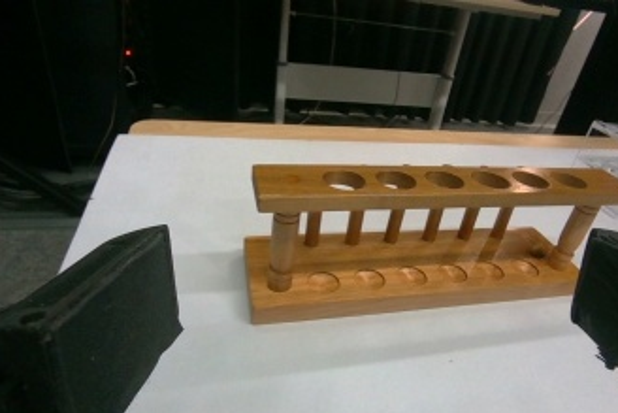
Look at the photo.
The object referred to as the wooden rack near [357, 272] is roughly 0.230 meters long.
The camera is separated from the wooden rack near [357, 272] by 0.264 meters.
The true width of the wooden rack near [357, 272] is 0.091 meters.
